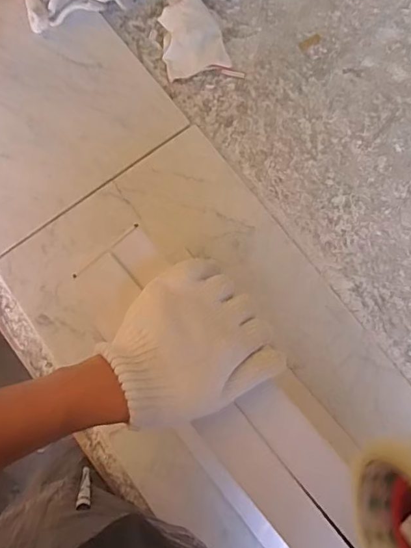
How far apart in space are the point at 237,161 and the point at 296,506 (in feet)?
1.293

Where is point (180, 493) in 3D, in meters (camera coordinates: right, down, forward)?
(-0.027, 0.232, 0.490)

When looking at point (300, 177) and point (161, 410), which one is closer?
point (161, 410)

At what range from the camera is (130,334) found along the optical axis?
0.339m

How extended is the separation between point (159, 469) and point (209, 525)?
77mm

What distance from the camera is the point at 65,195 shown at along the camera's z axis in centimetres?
56.1

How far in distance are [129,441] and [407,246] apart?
39.4cm

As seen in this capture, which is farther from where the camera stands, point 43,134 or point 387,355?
point 43,134

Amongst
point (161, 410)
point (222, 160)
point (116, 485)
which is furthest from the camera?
point (222, 160)

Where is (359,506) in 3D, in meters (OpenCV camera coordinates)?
(0.088, 0.133, 0.266)

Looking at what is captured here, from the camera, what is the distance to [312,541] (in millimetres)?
328

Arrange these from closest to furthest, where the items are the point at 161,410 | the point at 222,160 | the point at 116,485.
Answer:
1. the point at 161,410
2. the point at 116,485
3. the point at 222,160

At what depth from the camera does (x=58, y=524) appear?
41.9 cm

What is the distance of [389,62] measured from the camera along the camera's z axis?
1.978 ft

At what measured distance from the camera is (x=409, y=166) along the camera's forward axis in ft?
1.877

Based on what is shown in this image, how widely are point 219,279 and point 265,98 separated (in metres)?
0.337

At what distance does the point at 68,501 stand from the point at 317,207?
16.80 inches

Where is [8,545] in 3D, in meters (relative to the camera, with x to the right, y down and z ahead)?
(-0.174, 0.238, 0.403)

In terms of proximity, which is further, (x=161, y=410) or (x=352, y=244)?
(x=352, y=244)

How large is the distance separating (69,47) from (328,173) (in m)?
0.382

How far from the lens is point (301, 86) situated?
0.598 metres

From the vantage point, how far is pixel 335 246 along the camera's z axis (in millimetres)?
553

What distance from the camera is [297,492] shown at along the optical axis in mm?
334
